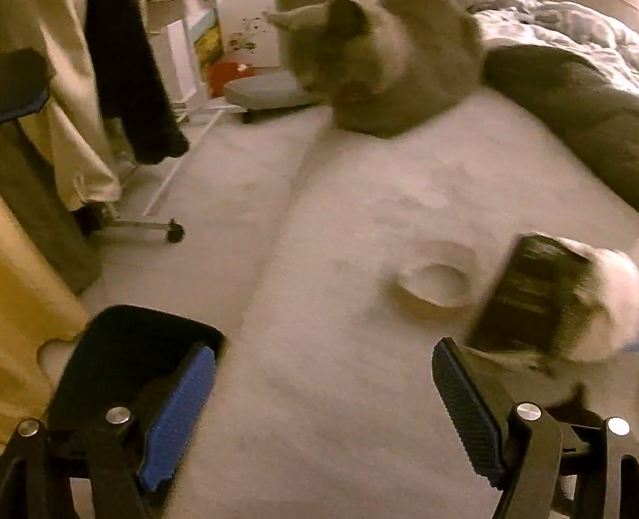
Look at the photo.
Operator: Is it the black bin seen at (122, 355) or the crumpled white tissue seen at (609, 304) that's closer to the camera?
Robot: the crumpled white tissue
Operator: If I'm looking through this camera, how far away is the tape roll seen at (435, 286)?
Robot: 20.0cm
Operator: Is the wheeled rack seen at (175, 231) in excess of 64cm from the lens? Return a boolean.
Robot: true
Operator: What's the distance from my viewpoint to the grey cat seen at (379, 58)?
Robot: 26.5cm
